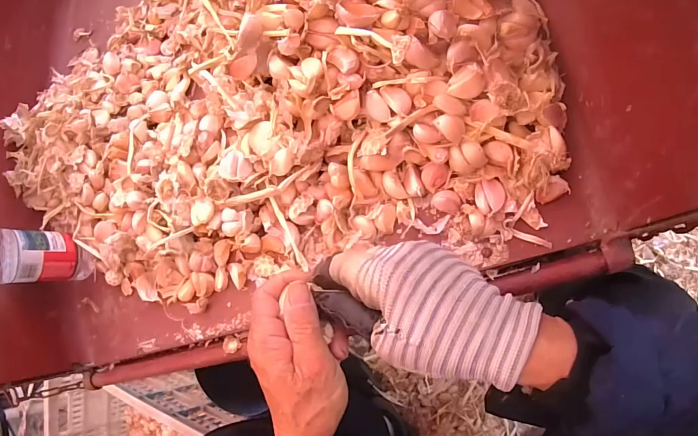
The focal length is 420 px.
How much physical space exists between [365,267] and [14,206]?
0.48 meters

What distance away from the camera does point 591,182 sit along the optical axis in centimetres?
29.9

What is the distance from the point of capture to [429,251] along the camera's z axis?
248mm

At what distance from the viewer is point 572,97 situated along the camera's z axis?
0.980 feet

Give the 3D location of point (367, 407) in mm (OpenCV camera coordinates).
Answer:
(34, 320, 664)

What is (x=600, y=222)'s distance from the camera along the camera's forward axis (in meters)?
0.29

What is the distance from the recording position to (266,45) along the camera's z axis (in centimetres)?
34.6

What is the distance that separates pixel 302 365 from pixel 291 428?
0.04 meters

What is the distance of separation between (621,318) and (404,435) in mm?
550

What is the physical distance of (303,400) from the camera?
0.776 feet

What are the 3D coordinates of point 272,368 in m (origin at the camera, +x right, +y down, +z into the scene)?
(-0.047, 0.092, 0.243)

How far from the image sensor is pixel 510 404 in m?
0.25

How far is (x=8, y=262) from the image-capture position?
0.36m

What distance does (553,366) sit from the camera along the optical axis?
0.674 ft

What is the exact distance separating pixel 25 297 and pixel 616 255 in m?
0.61

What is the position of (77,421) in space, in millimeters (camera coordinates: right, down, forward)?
(-666, 471, 774)

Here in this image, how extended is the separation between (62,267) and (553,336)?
1.668ft
